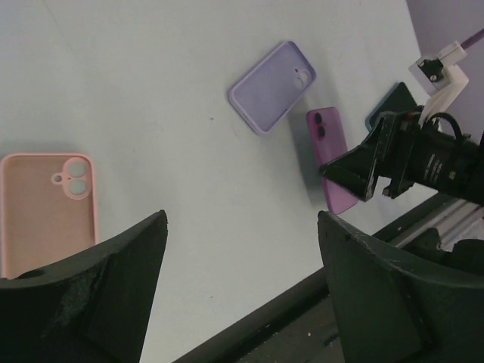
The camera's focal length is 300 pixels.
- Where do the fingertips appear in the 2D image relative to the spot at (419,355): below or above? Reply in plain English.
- The fingertips appear above the spot at (419,355) in the 2D image.
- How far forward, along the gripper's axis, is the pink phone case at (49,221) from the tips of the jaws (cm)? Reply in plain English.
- Along the gripper's pointing direction, the pink phone case at (49,221) lies ahead of the fingertips by 6.8 centimeters.
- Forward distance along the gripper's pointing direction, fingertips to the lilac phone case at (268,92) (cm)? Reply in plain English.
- For the fingertips to be even with the lilac phone case at (268,92), the arm must advance 27.8 centimeters.
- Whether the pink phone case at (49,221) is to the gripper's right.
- No.
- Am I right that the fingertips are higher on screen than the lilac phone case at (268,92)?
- No.
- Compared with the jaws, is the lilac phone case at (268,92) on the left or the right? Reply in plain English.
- Compared with the jaws, the lilac phone case at (268,92) is off to the right.
